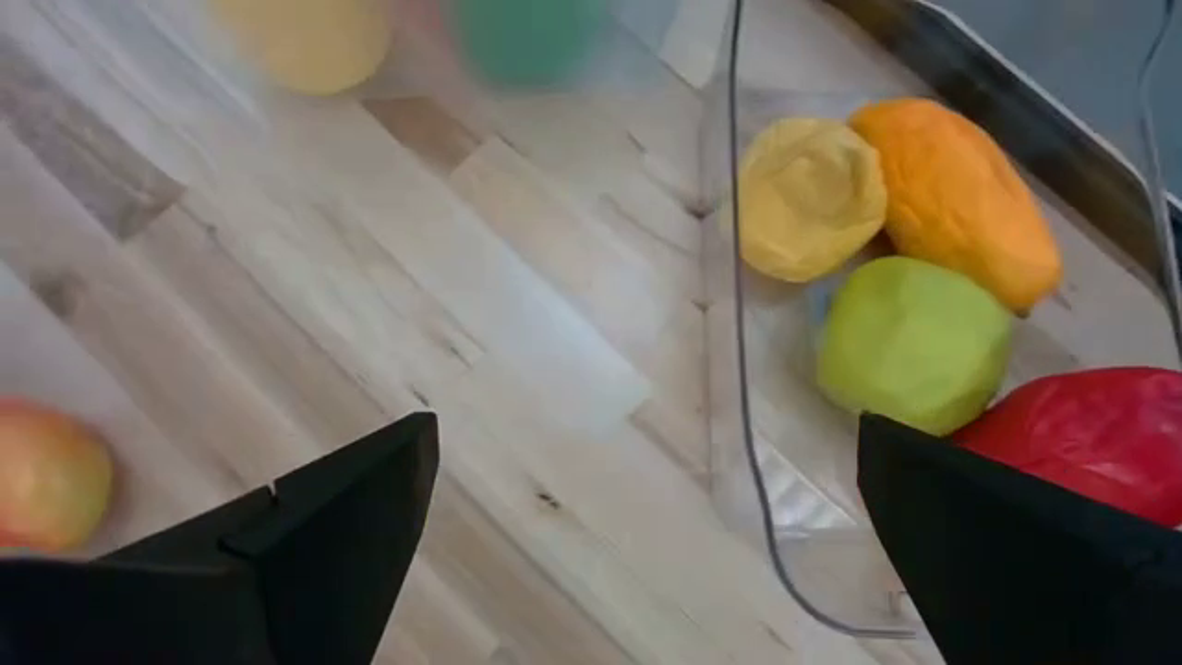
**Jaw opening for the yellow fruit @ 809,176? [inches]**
Around 2.4 inches.

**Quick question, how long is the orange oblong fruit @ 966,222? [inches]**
Around 4.5 inches.

